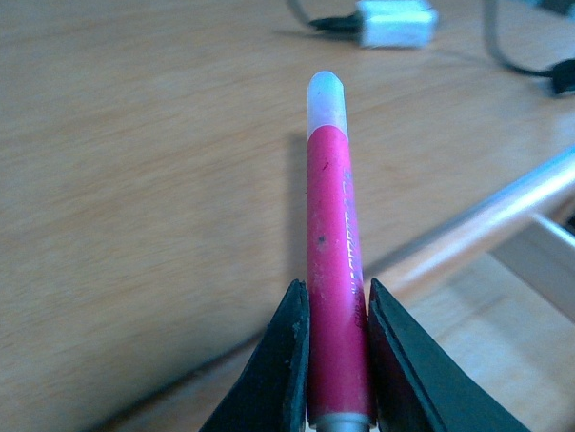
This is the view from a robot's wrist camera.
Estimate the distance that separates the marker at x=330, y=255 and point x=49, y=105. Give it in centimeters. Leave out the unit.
20.2
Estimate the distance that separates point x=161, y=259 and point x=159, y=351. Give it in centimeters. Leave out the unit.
3.6
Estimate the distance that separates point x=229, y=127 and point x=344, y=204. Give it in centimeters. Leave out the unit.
11.1
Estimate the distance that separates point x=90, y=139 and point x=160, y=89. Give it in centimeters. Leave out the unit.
5.8
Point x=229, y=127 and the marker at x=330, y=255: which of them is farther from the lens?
point x=229, y=127
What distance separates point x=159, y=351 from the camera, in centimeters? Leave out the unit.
12.0
